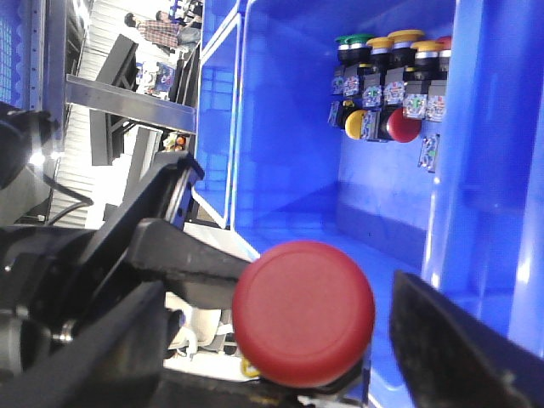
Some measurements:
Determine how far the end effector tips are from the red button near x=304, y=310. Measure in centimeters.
It's 2.8cm.
